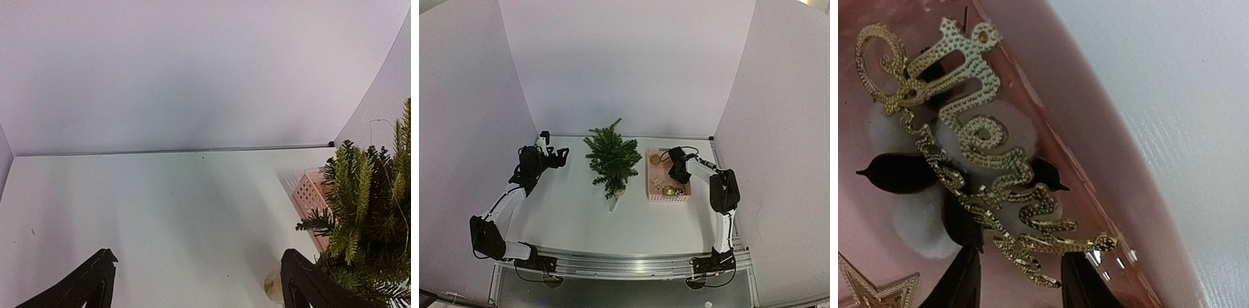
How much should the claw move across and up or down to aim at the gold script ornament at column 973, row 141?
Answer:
1.3cm to the left, 5.0cm up
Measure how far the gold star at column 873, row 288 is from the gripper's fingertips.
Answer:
10.0cm
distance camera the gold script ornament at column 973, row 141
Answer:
7.3cm
